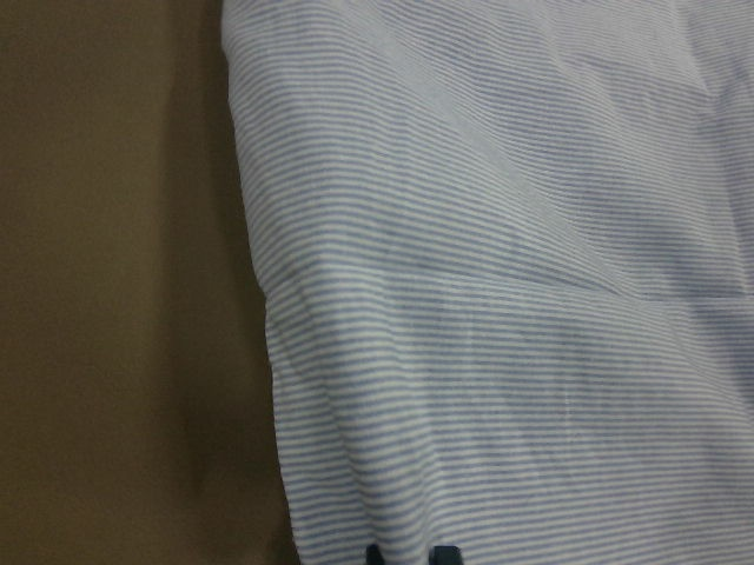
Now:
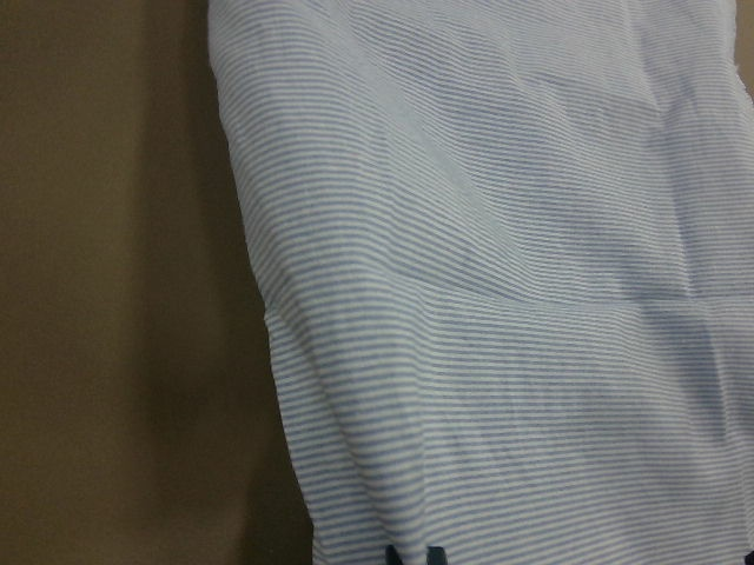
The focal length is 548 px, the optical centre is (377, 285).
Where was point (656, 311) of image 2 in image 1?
[711, 310]
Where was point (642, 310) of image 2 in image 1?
[694, 308]
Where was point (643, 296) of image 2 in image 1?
[696, 293]
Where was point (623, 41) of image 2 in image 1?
[669, 23]
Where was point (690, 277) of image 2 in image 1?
[747, 273]
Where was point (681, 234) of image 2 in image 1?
[736, 227]
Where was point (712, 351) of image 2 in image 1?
out of view
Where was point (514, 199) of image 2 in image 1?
[556, 188]
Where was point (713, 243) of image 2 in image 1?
out of view
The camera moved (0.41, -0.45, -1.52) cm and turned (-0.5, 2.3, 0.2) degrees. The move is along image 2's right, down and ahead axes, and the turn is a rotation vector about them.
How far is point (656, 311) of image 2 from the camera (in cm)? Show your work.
Same point in image 1: (711, 310)
Lens distortion: small
Corrected for the turn = (711, 310) rotated by (0.5, -2.3, -0.2) degrees = (682, 304)
Disparity in x = 682 - 656 = 26 px
Pixels from centre = 682 - 377 = 305 px
Depth = (focal length × move right - pixels from centre × move ahead) / disparity = (548 × 0.41 - 305 × (-1.52)) / 26 = (224.68 - (-463.6)) / 26 = 688.28 / 26 = 26.5 cm
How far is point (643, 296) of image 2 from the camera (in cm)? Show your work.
Same point in image 1: (696, 293)
Lens distortion: small
Corrected for the turn = (696, 293) rotated by (0.5, -2.3, -0.2) degrees = (667, 287)
Disparity in x = 667 - 643 = 24 px
Pixels from centre = 667 - 377 = 290 px
Depth = (focal length × move right - pixels from centre × move ahead) / disparity = (548 × 0.41 - 290 × (-1.52)) / 24 = (224.68 - (-440.8)) / 24 = 665.48 / 24 = 27.7 cm
